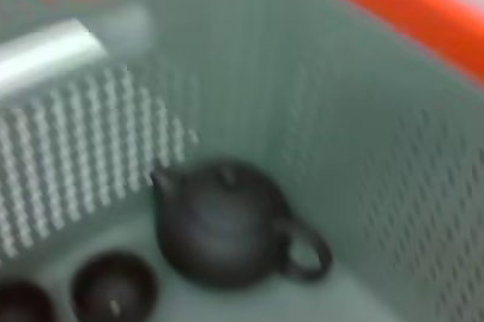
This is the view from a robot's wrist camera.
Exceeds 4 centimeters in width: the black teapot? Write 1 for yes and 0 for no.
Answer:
1
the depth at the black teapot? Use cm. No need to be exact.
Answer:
Somewhere near 41 centimeters.
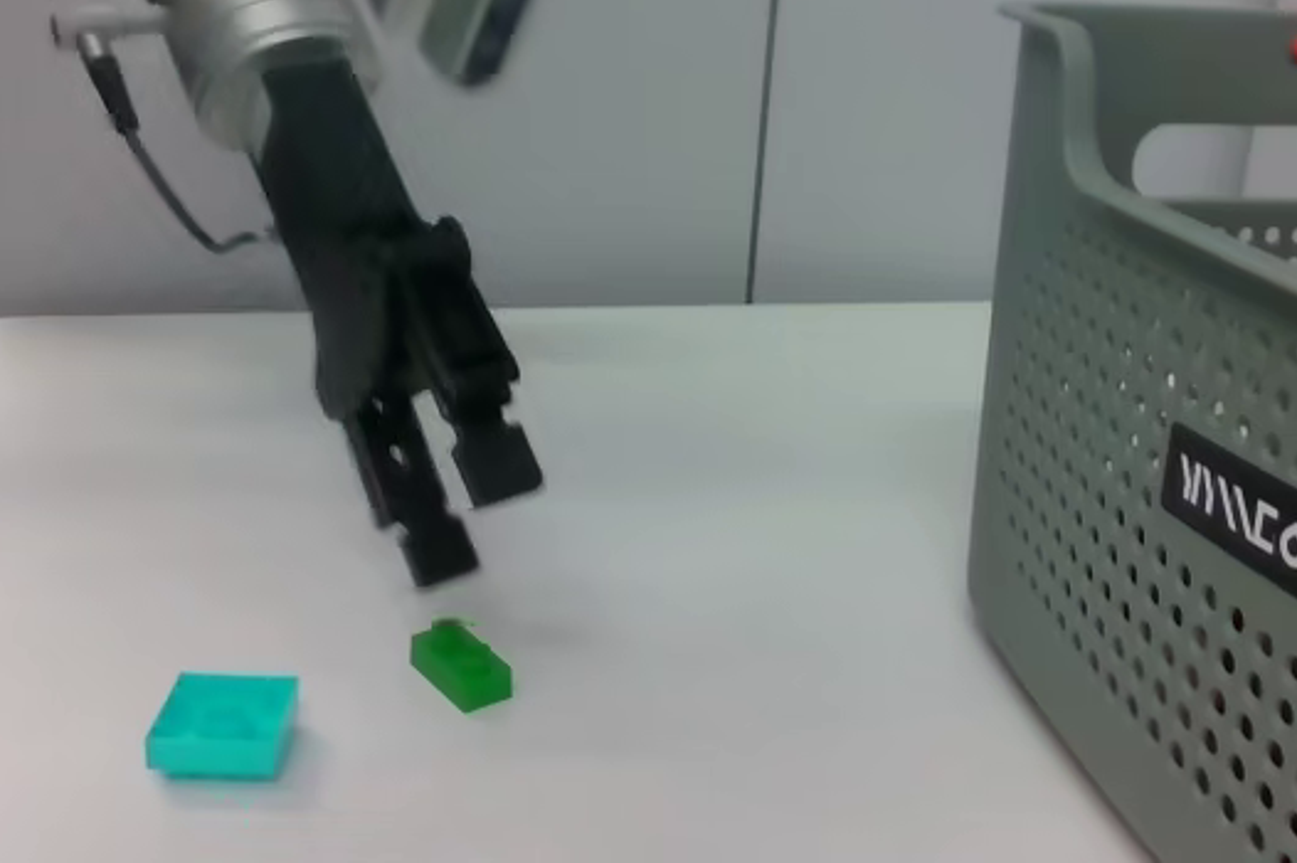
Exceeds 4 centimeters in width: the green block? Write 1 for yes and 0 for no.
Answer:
0
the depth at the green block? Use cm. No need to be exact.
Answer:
Somewhere near 43 centimeters.
